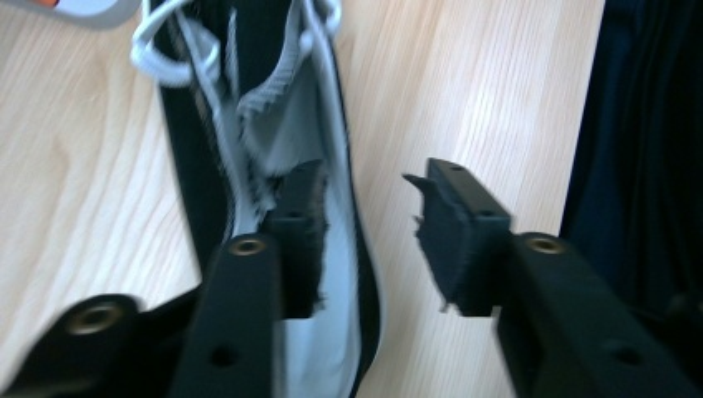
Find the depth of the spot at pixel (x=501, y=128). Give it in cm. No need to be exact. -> Its depth is about 19 cm.
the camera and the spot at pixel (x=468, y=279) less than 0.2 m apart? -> Yes
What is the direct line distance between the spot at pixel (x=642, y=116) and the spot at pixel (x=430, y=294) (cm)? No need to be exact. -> Around 17 cm, point to point.
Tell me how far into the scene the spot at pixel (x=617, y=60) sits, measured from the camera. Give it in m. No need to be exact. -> About 0.23 m from the camera.
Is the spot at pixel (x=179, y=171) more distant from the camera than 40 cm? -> No
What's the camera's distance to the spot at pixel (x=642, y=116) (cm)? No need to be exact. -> I'd estimate 21 cm.
